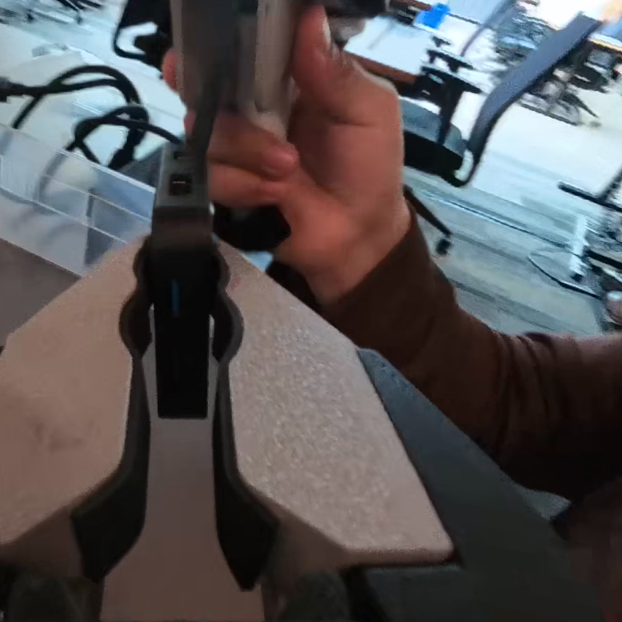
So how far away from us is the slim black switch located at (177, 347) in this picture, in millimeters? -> Estimated at 128 mm.
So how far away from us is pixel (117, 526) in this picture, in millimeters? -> Estimated at 69 mm.
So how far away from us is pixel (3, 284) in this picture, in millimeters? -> Estimated at 350 mm.
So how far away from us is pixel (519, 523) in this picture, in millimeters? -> Estimated at 76 mm.
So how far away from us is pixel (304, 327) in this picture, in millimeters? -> Estimated at 103 mm.
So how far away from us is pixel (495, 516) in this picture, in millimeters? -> Estimated at 76 mm.
